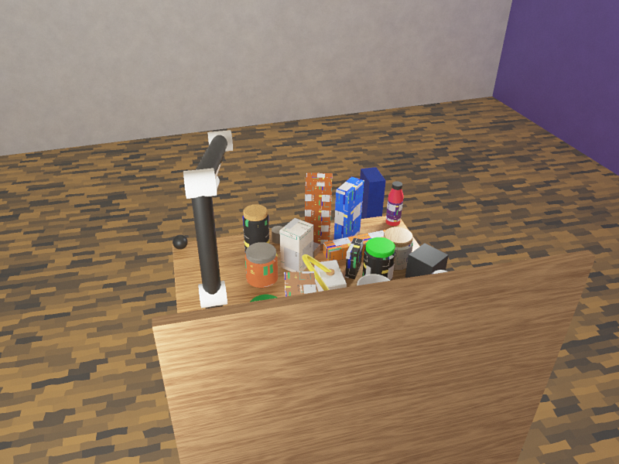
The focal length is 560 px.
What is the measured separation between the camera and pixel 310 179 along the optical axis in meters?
1.55

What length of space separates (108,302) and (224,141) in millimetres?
1530

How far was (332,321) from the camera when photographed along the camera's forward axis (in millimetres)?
869

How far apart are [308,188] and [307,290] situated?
444mm

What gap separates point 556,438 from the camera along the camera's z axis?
6.683ft

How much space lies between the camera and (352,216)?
160.1cm

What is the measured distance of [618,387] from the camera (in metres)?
2.23

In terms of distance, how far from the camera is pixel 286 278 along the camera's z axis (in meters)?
1.19

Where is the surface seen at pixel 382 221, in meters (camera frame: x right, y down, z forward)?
(0.228, -0.033, 1.737)

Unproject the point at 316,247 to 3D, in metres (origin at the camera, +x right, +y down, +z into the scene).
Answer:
(0.021, 0.045, 1.576)

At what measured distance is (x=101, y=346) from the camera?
2.38 meters

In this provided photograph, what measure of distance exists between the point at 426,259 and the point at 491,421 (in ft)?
1.43

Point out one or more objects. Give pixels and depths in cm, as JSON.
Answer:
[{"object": "jar", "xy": [261, 264], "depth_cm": 142.3}, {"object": "box", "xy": [353, 258], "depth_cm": 146.4}, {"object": "ball", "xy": [179, 242], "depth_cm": 157.6}, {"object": "bottle", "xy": [394, 204], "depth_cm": 167.3}]

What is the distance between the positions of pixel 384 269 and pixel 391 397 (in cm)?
45.5

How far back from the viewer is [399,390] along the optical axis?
3.323 ft

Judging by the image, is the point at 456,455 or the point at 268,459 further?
the point at 456,455

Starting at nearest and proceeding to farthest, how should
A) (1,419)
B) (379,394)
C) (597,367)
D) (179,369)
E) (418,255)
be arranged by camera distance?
(179,369) < (379,394) < (418,255) < (1,419) < (597,367)
